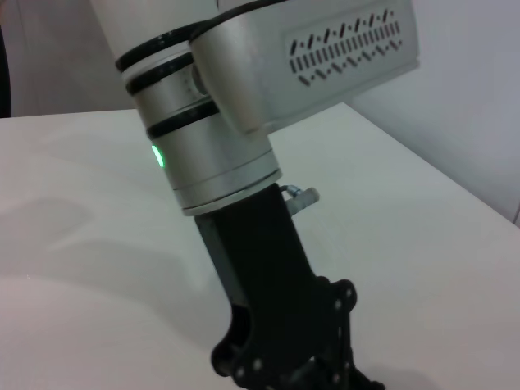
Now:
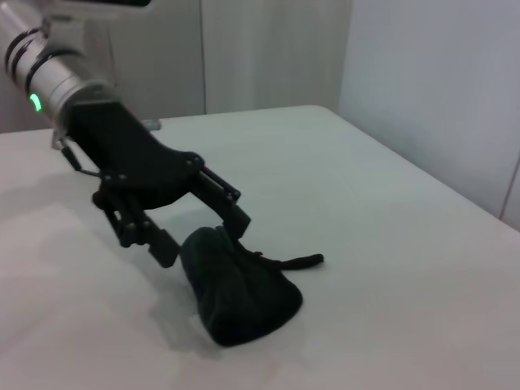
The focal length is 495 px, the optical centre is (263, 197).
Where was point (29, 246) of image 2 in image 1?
[31, 236]
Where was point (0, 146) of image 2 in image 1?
[7, 131]
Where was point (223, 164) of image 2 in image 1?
hidden
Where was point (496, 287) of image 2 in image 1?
[507, 295]
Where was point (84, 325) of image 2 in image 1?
[82, 322]
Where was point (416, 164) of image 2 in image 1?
[429, 161]
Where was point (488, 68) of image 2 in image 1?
[509, 65]
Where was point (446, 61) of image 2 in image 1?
[466, 56]
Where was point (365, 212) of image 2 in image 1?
[375, 212]
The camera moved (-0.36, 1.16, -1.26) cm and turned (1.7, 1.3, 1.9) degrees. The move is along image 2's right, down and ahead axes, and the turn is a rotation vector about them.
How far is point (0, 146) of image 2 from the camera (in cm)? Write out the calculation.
In image 1: (7, 131)
Lens distortion: small
With the camera's turn undone = (7, 131) rotated by (-1.7, -1.3, -1.9) degrees = (-8, 154)
Parallax in x = -8 - 0 = -8 px, too small to triangulate
Estimated depth: about 65.5 cm
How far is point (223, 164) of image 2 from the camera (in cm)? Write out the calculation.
In image 1: hidden, so can't triangulate
Estimated depth: about 64.7 cm
